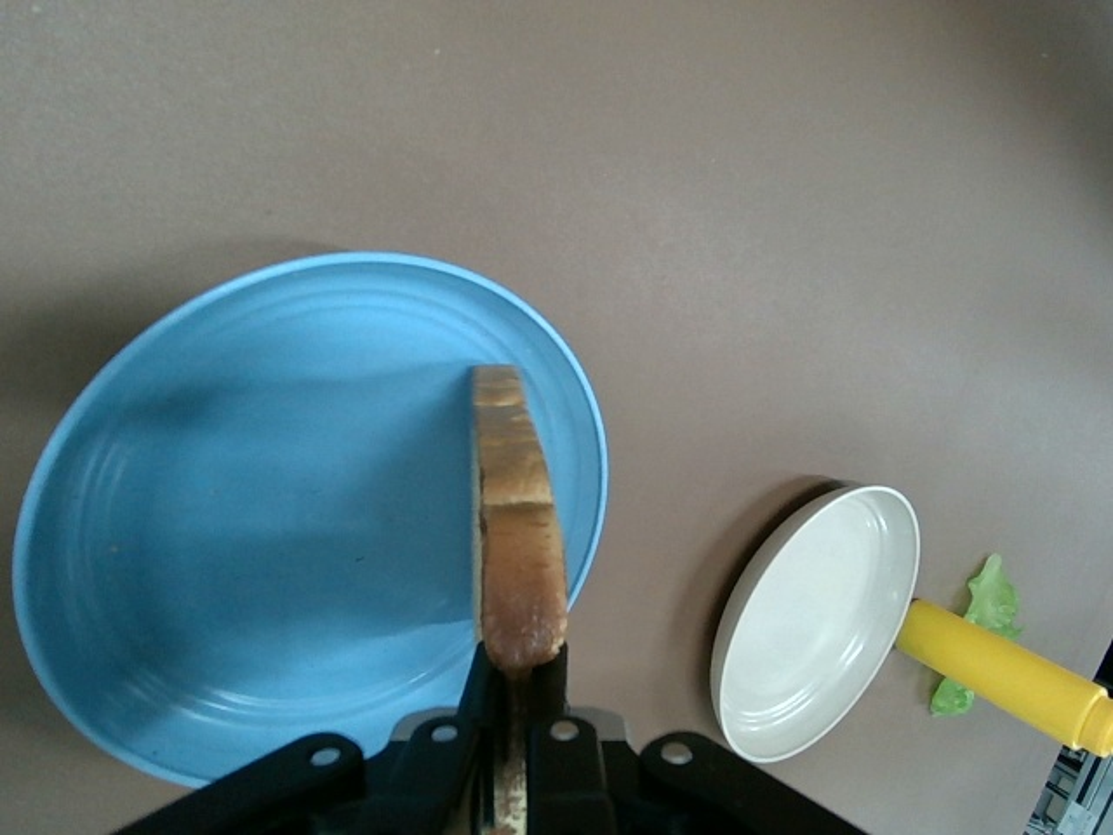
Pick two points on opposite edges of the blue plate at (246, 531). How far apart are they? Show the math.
Physical span ≈ 19.8 cm
Opposite edges: (37, 671), (571, 355)
Span in the image = √((571 - 37)² + (671 - 355)²) = 620 px
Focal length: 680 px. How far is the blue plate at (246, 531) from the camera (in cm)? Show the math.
Distance from the camera = focal length · physical span / span in the image = 680 · 19.8 / 620 = 21.7 cm
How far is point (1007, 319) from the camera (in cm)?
51.4
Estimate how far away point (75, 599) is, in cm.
20.2
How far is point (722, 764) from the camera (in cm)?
10.6
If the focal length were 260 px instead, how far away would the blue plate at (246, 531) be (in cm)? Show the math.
Distance from the camera = focal length · physical span / span in the image = 260 · 19.8 / 620 = 8.3 cm
